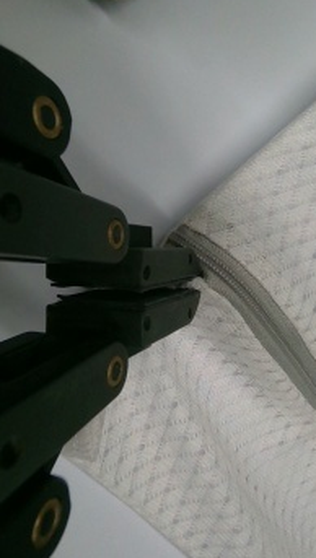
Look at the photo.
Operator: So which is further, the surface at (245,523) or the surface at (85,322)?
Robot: surface at (245,523)
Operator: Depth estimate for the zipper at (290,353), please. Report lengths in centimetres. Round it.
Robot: 12
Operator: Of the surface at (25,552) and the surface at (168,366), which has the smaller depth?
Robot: surface at (25,552)
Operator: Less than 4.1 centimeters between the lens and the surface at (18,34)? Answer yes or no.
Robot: no
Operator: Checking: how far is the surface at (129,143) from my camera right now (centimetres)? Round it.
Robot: 11
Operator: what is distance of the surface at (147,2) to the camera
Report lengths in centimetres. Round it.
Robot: 10
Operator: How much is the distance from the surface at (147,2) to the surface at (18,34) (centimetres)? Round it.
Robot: 4
